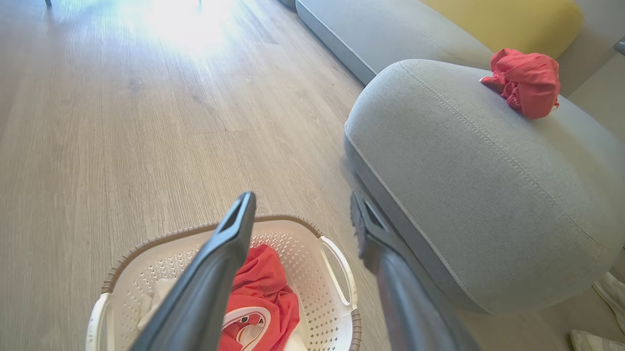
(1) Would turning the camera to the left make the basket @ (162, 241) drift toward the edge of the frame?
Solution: no
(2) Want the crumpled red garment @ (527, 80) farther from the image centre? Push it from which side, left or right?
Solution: left
